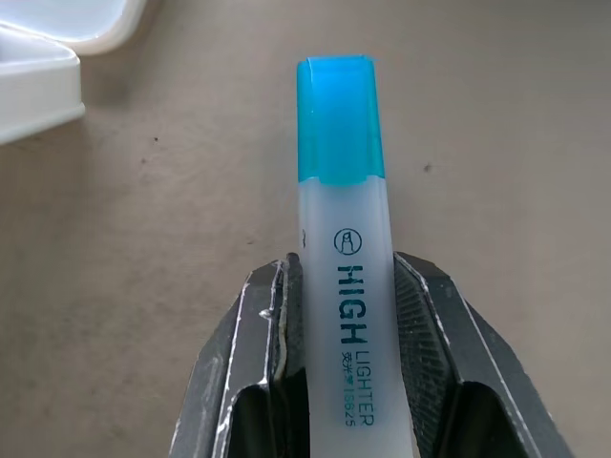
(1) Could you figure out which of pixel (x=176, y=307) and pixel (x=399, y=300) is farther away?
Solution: Pixel (x=176, y=307)
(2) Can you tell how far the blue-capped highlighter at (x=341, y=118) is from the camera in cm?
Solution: 9.9 centimeters
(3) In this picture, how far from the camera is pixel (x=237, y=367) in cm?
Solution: 6.2 centimeters
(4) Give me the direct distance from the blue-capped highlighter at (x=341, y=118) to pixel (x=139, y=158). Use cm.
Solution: 6.4 centimeters
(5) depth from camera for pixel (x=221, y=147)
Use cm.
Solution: 12.1 centimeters
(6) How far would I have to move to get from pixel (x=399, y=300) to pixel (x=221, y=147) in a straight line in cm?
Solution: 7.3 centimeters
